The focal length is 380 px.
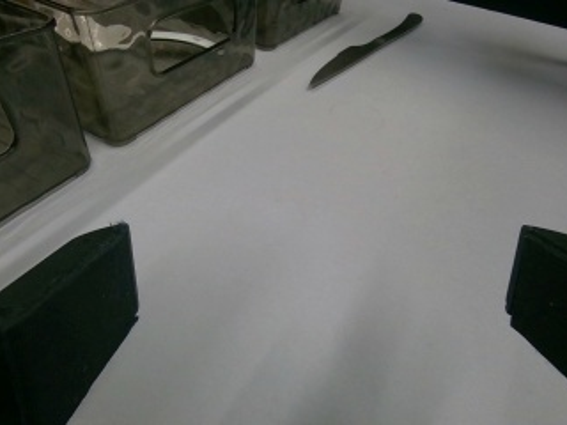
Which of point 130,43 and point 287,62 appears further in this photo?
point 287,62

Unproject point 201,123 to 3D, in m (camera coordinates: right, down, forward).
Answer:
(-0.054, -0.059, 0.252)

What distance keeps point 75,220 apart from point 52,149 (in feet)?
0.12

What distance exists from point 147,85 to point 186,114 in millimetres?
39

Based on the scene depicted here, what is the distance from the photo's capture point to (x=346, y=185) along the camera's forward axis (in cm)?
22.2

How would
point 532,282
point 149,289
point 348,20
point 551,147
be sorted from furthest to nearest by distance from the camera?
point 348,20 > point 551,147 > point 149,289 > point 532,282

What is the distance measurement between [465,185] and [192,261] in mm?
168

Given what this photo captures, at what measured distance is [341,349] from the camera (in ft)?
0.50

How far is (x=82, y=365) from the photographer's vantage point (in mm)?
68

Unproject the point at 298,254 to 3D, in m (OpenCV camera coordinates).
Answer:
(0.007, 0.020, 0.183)

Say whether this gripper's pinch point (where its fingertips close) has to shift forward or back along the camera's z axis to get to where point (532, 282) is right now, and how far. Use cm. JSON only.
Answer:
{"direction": "back", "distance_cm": 3.4}

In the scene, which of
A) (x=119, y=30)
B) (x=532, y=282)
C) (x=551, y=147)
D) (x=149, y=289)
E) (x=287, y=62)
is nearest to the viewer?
(x=532, y=282)

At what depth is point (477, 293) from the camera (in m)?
0.18

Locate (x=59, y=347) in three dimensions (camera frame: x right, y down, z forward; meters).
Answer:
(-0.036, 0.022, 0.062)

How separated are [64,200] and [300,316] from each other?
0.13 m

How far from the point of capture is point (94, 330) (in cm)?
7.1

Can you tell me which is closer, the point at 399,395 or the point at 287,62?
the point at 399,395

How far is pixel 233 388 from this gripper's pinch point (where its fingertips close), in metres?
0.07

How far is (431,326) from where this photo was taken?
16.3cm

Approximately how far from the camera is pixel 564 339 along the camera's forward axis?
0.07 metres

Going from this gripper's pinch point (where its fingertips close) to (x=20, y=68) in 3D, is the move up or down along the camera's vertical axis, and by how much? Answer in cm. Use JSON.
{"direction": "up", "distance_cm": 6.6}

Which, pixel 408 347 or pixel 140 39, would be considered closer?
pixel 408 347

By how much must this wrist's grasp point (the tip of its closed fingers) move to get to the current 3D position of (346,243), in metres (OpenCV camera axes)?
(0.020, 0.009, 0.079)

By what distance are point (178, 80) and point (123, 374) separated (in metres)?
0.18

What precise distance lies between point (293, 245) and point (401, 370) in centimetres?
7.3

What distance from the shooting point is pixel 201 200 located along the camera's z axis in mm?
203

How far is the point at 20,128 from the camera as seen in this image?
0.17 metres
